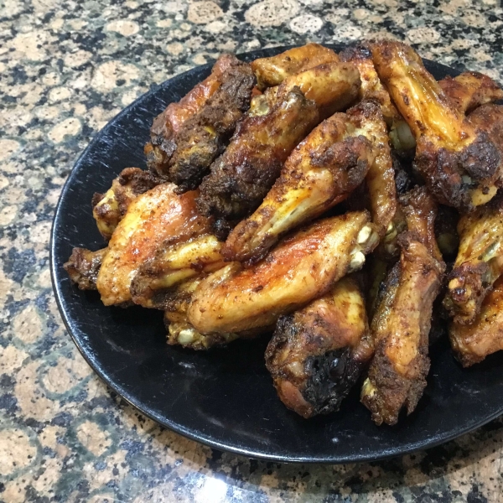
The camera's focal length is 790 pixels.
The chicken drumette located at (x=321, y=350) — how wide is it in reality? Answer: ~0.038 metres.
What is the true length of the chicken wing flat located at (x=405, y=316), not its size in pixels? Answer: ~0.098 metres.
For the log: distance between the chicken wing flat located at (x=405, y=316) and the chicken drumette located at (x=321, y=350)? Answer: ~0.040 metres.
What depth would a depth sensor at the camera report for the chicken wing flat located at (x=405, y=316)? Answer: ~0.327 metres.
